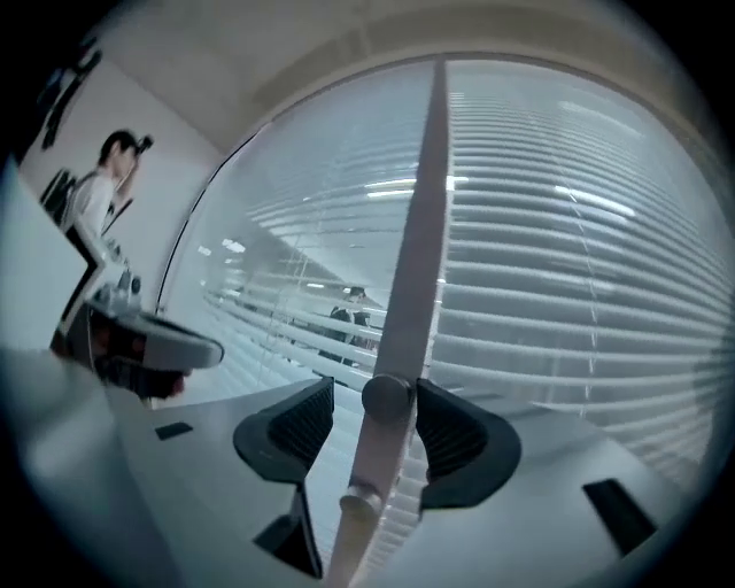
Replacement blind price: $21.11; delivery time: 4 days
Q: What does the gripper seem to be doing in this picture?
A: It seems to be reaching for a fitting on the upright strip at the glass, perhaps to open or close a door.
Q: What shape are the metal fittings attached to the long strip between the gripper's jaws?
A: They are round, like short discs or cylinders.
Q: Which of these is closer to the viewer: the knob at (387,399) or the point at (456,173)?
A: the knob at (387,399)
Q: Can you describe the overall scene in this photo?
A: A fisheye view shows a gripper with dark, ribbed jaws in front of large glass panels with white horizontal blinds. A person in a light top with something strapped to their head stands on the left beside some equipment. Ceiling lights and another figure can be seen in the glass.
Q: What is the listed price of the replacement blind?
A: The replacement blind is listed at $21.11.
